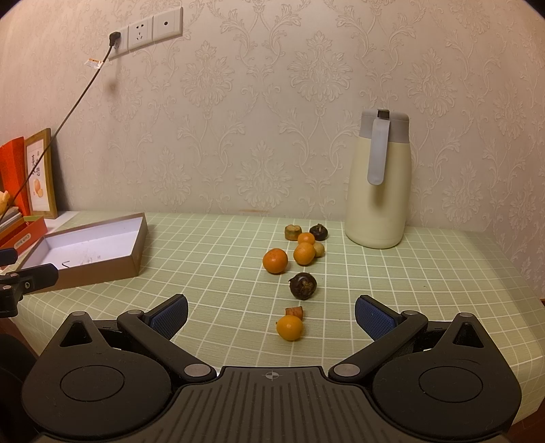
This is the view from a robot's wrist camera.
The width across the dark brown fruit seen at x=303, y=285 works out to thirty-nine millimetres.
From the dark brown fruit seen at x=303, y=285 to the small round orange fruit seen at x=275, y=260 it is seventy-five millimetres.
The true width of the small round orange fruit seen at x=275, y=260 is forty-three millimetres.
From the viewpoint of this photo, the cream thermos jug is three hundred eighty millimetres away.
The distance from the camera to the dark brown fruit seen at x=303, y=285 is three hundred fifty-seven millimetres.
